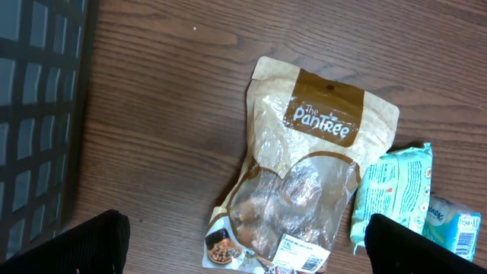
distance gripper fingertips→the white label at (300,256), in cm? Digits only. -> 18.5
distance gripper fingertips→the teal packet at (394,186), in cm? Digits only. -> 22.3
distance gripper fingertips→the tan-and-brown snack pouch at (322,125), in cm? Digits only. -> 16.3
